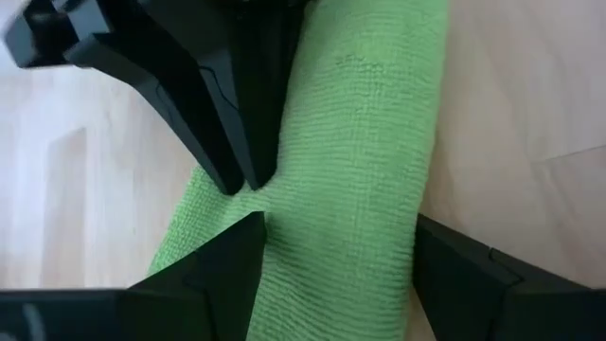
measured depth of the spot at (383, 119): 9.3 cm
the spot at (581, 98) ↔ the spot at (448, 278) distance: 5.8 cm
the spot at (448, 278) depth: 7.7 cm
